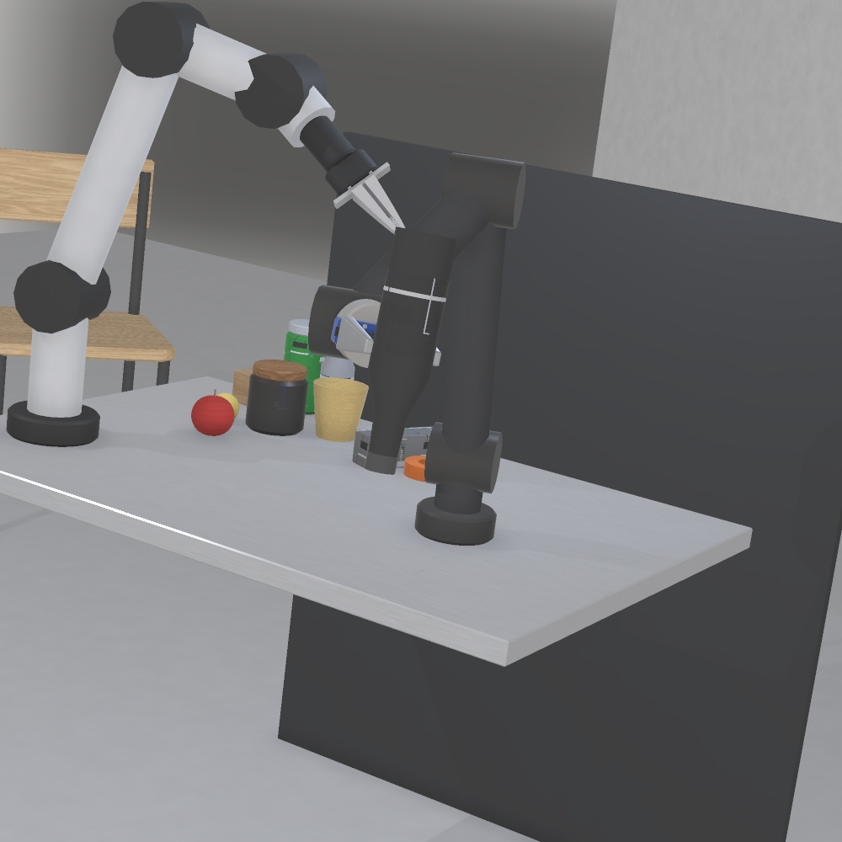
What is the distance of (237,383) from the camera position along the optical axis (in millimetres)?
2903

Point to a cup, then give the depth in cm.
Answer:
(338, 407), 273.3 cm

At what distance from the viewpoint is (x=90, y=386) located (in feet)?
19.43

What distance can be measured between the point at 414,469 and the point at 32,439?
0.52m

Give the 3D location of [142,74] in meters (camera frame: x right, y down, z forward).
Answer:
(-0.354, -0.440, 2.414)

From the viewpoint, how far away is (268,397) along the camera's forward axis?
8.946ft

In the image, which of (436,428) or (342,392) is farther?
(342,392)

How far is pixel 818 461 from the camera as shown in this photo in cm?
285.3

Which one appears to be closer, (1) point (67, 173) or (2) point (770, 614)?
(2) point (770, 614)

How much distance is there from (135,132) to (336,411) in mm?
517

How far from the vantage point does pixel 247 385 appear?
9.477 ft

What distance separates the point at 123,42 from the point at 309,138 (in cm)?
26.4

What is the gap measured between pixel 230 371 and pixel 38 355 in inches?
149.29

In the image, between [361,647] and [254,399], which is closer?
[254,399]

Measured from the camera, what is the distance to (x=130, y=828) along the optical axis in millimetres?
3092

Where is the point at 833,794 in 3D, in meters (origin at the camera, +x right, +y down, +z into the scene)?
(0.772, 0.699, 3.558)

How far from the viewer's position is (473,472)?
2.33m

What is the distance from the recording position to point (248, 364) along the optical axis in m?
6.48
